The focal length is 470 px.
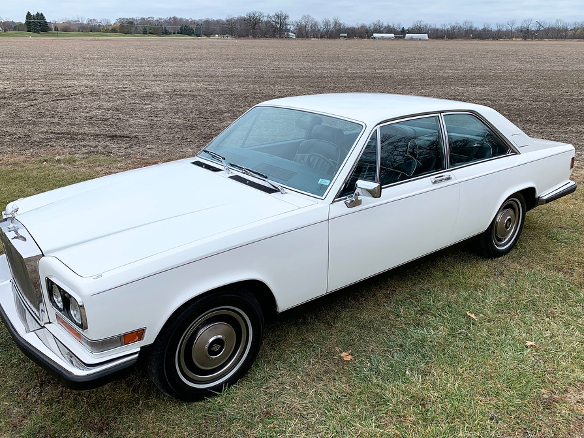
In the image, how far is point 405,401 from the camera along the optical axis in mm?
2851

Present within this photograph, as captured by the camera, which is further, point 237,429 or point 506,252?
point 506,252

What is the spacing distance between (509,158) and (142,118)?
10.2 m

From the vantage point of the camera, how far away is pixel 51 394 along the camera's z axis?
2.88 m

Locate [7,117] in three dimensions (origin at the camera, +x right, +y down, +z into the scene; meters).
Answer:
(-7.32, -2.60, 11.93)

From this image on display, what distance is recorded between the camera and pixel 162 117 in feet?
41.1

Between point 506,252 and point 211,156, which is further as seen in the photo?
point 506,252

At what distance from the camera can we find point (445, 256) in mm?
4792

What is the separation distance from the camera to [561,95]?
56.0 ft

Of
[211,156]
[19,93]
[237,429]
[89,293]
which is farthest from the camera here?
[19,93]

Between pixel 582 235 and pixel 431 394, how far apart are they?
341 cm

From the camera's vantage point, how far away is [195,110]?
1357 centimetres

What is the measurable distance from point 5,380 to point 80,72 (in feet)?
78.9

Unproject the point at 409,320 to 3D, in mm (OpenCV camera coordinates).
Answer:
(912, 790, 3692)

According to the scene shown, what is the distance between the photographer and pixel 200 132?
10710 millimetres

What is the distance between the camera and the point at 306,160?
3.45m

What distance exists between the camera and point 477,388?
2.96 m

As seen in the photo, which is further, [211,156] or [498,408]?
[211,156]

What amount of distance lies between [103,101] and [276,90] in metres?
6.17

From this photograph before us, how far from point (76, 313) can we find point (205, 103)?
43.4ft

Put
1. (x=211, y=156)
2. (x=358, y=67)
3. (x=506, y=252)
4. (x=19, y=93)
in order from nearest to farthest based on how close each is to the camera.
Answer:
(x=211, y=156) < (x=506, y=252) < (x=19, y=93) < (x=358, y=67)

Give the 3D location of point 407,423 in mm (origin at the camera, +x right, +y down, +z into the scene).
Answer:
(652, 1154, 2697)

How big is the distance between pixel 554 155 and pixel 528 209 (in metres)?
0.60
